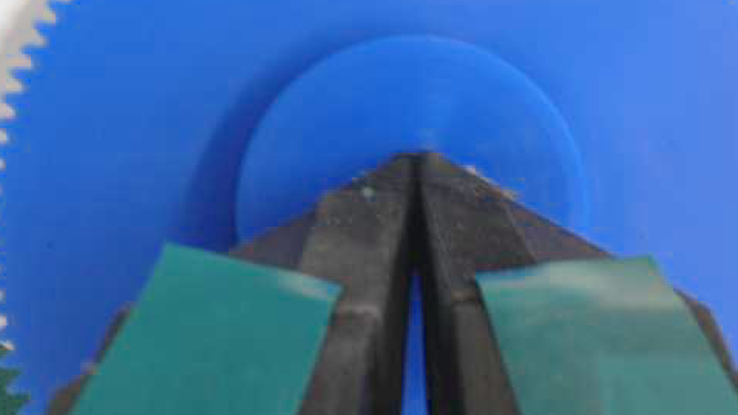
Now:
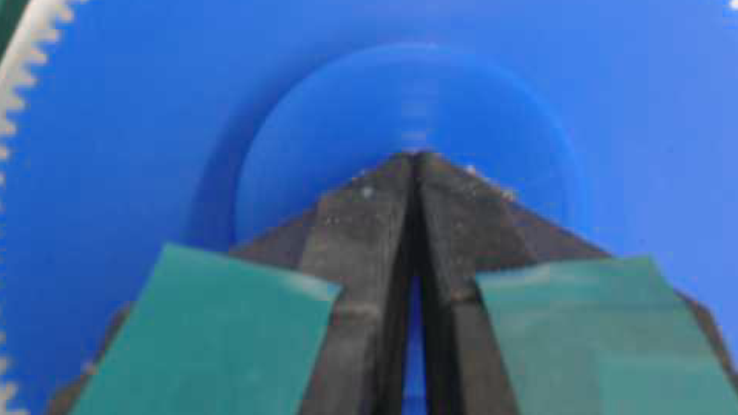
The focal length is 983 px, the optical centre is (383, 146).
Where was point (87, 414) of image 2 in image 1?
on the gripper
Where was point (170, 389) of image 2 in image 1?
on the gripper
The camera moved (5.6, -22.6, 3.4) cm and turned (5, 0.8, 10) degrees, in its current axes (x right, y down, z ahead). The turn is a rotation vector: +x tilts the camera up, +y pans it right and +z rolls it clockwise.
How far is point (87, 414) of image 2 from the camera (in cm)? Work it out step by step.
In image 1: it moves with the camera, so can't triangulate
Depth by eye ~ 6.7 cm
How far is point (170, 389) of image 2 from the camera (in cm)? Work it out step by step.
In image 1: it moves with the camera, so can't triangulate
Depth by eye ~ 7.0 cm
